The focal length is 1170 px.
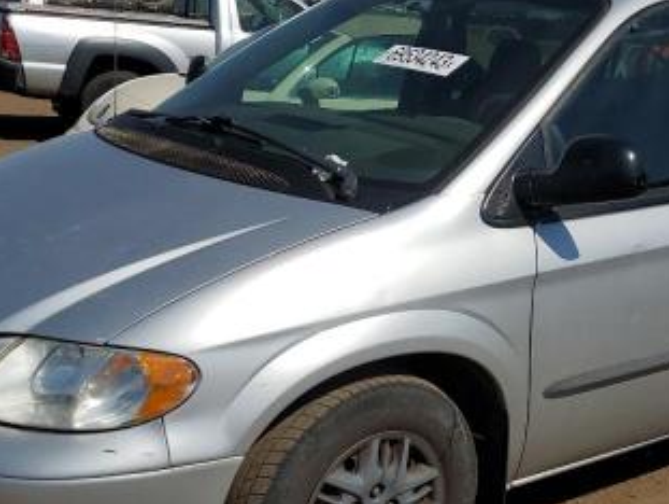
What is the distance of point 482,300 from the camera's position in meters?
3.00

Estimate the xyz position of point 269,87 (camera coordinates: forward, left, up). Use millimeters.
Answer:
(3946, 214, 550)

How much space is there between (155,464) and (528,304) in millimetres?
1084

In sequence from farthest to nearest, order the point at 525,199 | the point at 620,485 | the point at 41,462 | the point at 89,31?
the point at 89,31, the point at 620,485, the point at 525,199, the point at 41,462

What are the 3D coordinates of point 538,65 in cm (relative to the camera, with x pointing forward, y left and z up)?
(335, -59, 53)

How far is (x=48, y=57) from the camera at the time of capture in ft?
39.9

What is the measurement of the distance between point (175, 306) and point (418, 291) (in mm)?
613

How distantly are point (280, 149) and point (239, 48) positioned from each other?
1141 mm

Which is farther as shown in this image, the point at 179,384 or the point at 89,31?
the point at 89,31

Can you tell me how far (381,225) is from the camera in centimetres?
292

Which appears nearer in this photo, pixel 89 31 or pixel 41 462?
pixel 41 462

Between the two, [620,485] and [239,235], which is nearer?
[239,235]

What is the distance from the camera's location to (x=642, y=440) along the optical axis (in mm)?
3622

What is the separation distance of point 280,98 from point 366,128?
47 cm

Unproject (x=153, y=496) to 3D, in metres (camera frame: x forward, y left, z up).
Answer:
(2.60, 0.40, -0.54)

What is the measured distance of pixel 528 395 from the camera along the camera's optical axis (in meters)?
3.17

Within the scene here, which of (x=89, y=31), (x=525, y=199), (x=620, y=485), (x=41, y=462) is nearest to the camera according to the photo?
(x=41, y=462)

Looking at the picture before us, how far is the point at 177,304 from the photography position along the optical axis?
8.71ft

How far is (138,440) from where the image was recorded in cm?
258

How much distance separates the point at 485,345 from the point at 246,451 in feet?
2.32

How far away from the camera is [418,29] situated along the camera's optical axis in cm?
384

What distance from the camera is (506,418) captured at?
10.4 ft

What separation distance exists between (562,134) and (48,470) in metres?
1.65
